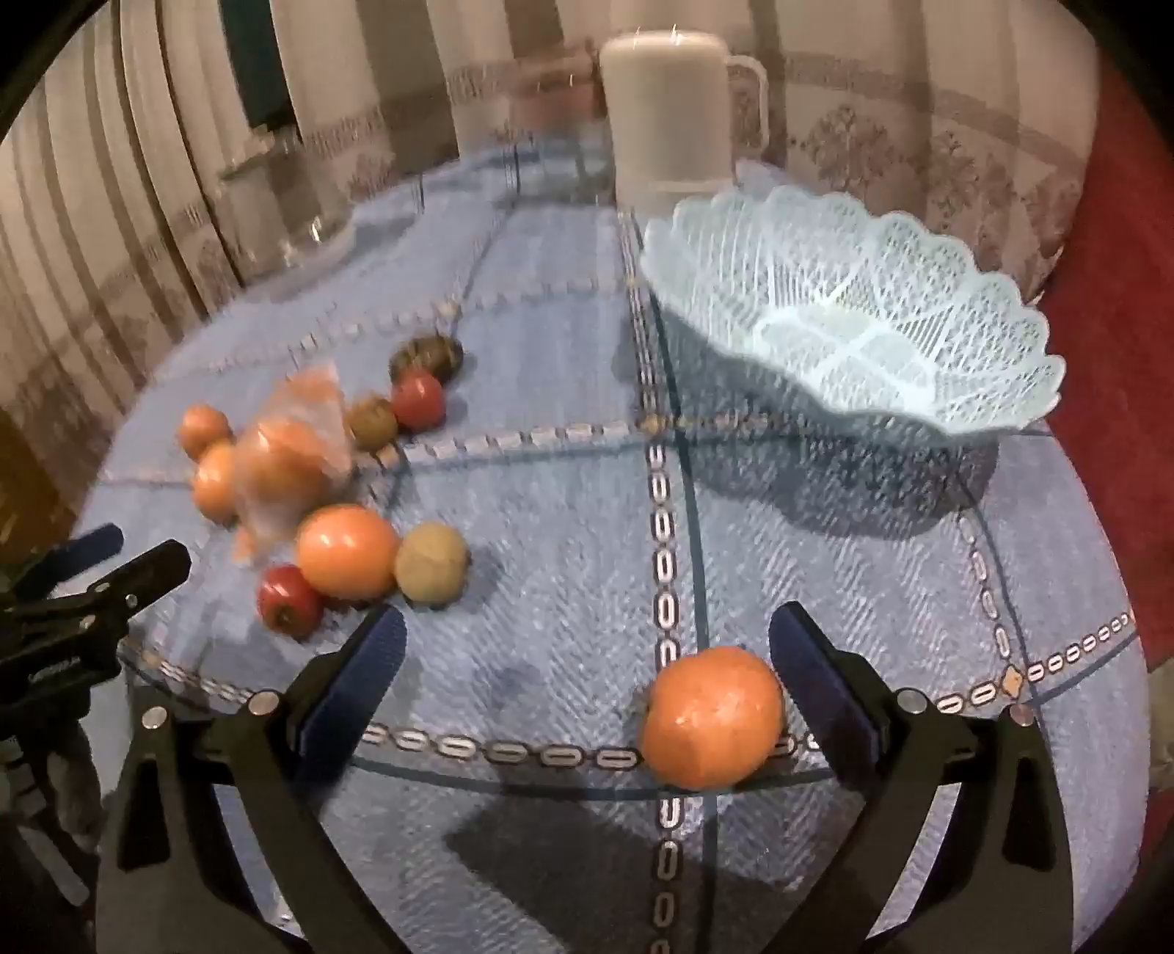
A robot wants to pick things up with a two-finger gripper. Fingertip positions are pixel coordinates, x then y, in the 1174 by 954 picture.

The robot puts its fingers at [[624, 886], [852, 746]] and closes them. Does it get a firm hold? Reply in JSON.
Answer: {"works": false, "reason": "misses"}

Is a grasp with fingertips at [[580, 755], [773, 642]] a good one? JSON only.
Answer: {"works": true}

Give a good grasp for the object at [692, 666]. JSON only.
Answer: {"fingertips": [[620, 672], [788, 784]]}

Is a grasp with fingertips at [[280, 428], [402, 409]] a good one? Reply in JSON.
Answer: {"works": true}

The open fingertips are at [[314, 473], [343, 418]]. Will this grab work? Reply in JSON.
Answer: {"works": false, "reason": "too_narrow"}

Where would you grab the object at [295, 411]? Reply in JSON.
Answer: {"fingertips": [[229, 498], [371, 432]]}

